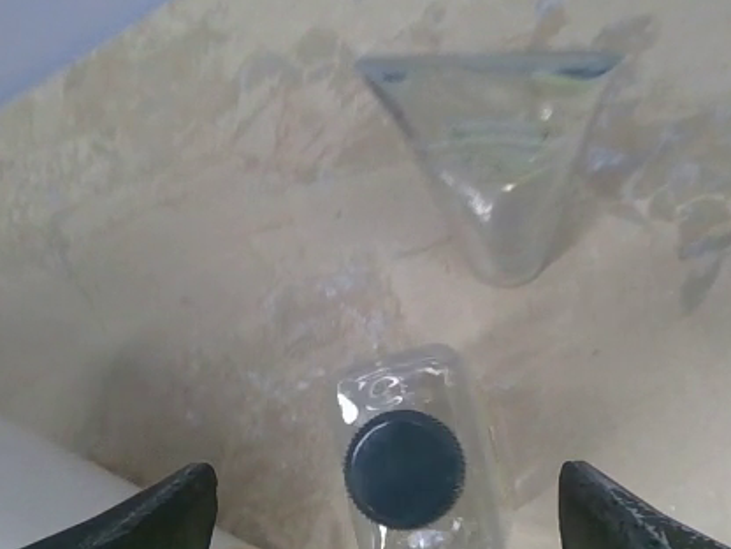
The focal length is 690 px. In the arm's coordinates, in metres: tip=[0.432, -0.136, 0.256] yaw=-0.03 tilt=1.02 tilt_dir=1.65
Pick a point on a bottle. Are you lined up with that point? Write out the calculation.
Bottle: at (412, 433)
Going straight down, the gripper lands at: (424, 479)
Error right in the picture ≈ -0.004 m
Error up in the picture ≈ 0.013 m
Picture right, in the arm's axes = (cos(yaw), sin(yaw)) = (cos(-0.03), sin(-0.03)) = (1.000, -0.030)
Picture up, in the arm's axes = (-sin(yaw), cos(yaw)) = (0.030, 1.000)
Move = error right × picture right + error up × picture up = -0.004 × (1.000, -0.030) + 0.013 × (0.030, 1.000) = (-0.004, 0.013) m
New position = tip + move = (0.432, -0.136) + (-0.004, 0.013) = (0.428, -0.123) m
Length of the move = √((-0.004)² + 0.013²) = 0.014 m
Lined up (within 0.02 m)? 0.014 < 0.02, so yes
